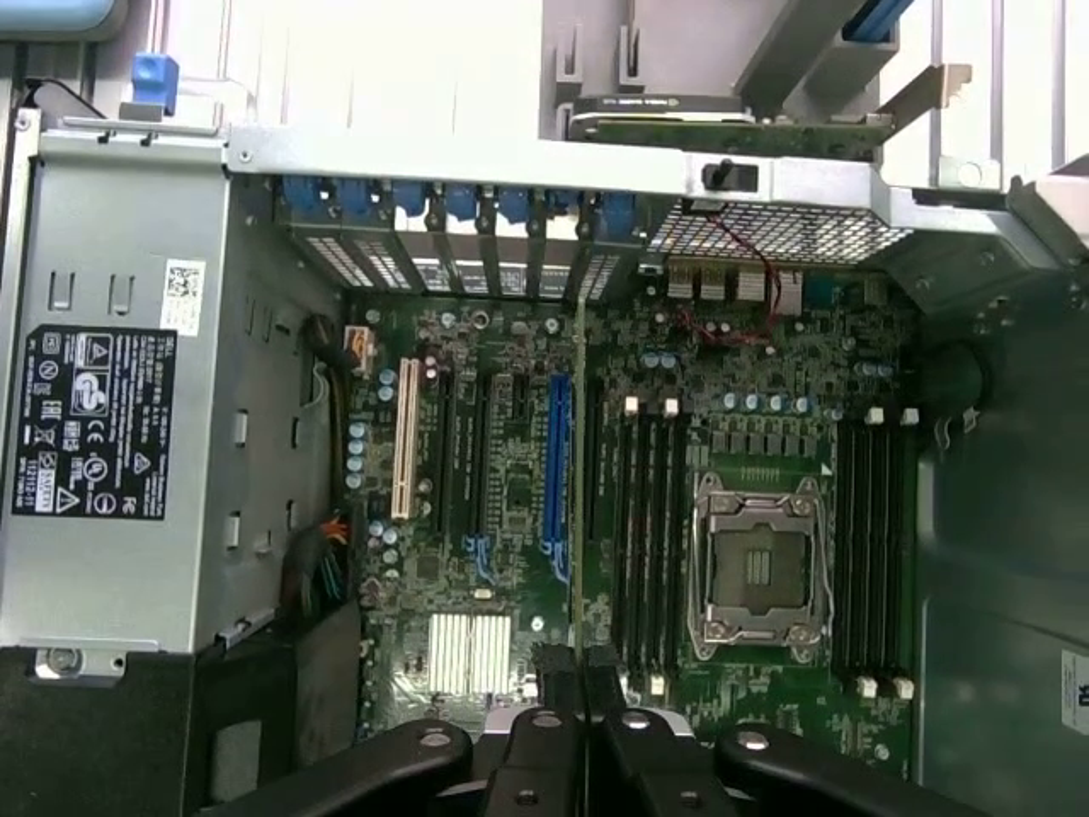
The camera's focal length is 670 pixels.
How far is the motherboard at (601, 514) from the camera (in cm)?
37.2
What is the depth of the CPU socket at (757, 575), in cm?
36.6
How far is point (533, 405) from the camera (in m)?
0.37
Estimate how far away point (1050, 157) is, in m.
0.42
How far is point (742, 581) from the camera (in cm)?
36.9
